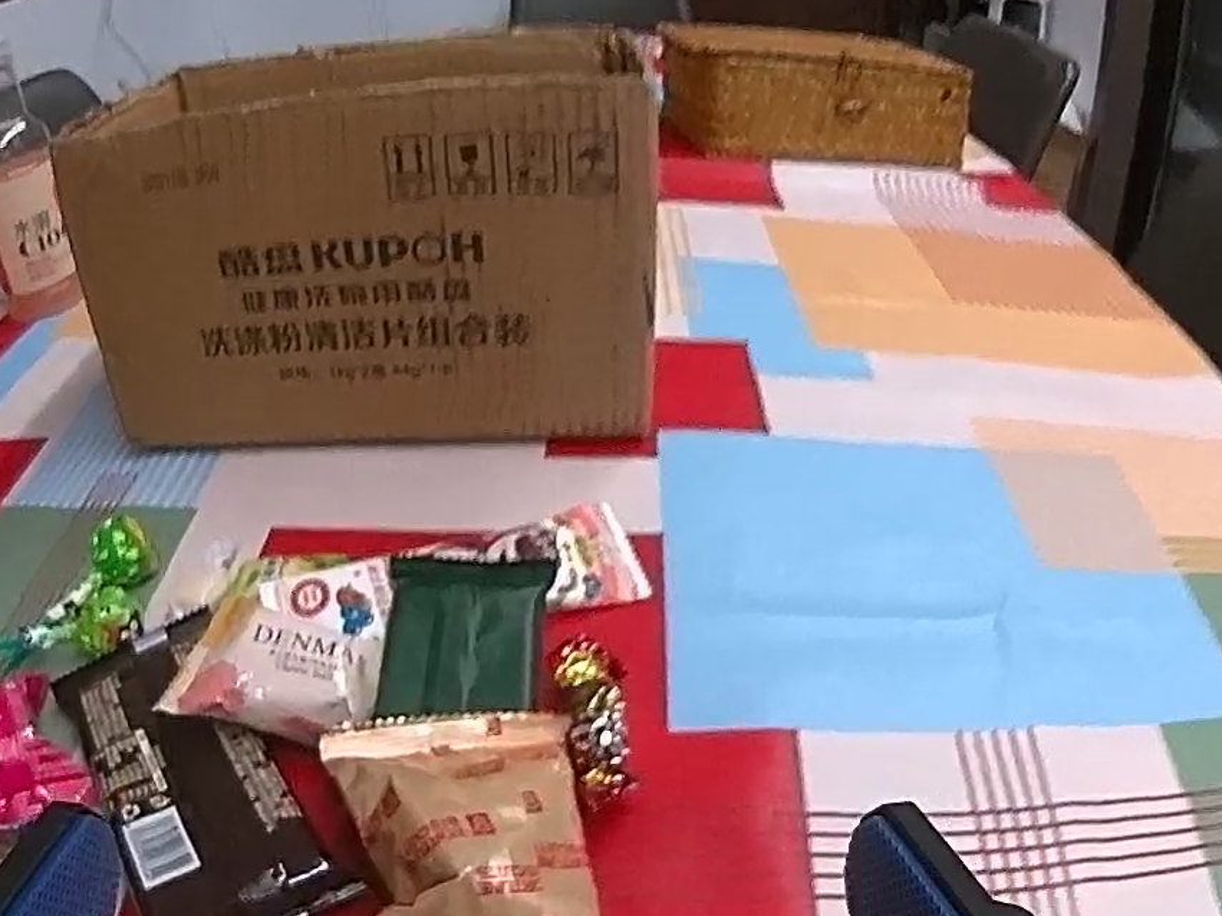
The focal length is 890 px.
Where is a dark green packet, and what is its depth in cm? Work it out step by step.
Position in the image: (465, 620)
Edge pixels: (385, 637), (539, 640)
Size in the image = sqrt((539 - 385)**2 + (640 - 637)**2) = 154 px
True size ~ 4.7 cm
Distance = focal length * true size / size in the image = 890 * 4.7 / 154 = 27.2 cm
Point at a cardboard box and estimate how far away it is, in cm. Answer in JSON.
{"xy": [345, 244], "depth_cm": 31.2}
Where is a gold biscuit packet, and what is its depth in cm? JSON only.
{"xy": [465, 809], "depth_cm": 20.3}
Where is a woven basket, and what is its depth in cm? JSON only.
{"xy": [744, 89], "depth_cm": 61.8}
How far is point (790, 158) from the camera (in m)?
0.655
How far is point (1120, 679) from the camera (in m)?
0.248
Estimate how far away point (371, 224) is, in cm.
30.6
